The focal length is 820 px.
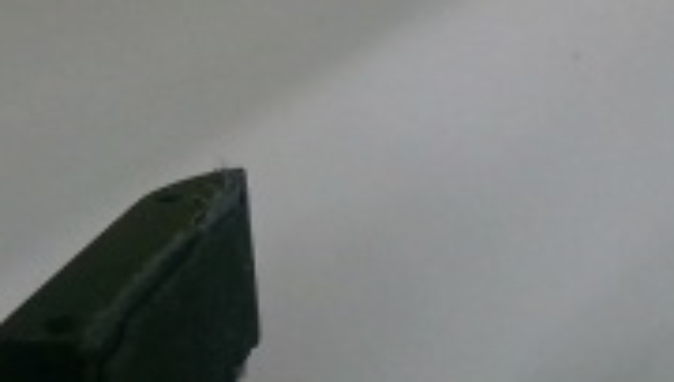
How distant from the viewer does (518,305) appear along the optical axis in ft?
0.590

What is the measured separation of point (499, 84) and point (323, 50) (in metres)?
0.049

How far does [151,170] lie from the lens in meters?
0.205

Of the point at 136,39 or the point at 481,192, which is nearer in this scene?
the point at 481,192

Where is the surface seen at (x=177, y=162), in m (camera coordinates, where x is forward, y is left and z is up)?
(0.206, 0.037, 0.007)

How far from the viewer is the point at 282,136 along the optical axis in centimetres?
21.0

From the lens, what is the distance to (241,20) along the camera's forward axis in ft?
0.770

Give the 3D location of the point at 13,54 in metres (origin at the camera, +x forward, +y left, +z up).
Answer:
(0.228, 0.082, 0.036)

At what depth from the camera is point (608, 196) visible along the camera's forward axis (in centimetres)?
19.6

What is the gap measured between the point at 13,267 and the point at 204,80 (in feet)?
0.212

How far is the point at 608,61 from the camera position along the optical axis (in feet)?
0.734

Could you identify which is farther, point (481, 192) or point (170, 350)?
point (481, 192)

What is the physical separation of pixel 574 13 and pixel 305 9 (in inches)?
3.14

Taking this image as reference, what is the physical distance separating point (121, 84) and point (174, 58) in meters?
0.015

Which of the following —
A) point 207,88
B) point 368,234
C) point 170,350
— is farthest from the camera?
point 207,88

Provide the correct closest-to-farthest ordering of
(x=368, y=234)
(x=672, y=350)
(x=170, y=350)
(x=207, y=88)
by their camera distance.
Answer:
1. (x=170, y=350)
2. (x=672, y=350)
3. (x=368, y=234)
4. (x=207, y=88)

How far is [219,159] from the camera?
0.677 feet

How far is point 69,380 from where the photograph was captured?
72 mm

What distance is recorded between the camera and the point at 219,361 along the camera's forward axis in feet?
0.302

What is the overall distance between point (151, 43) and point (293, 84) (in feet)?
0.134

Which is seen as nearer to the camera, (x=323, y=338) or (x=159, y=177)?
(x=323, y=338)

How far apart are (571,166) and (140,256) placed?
0.143 metres

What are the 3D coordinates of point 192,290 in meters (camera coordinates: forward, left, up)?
(0.085, 0.014, -0.010)
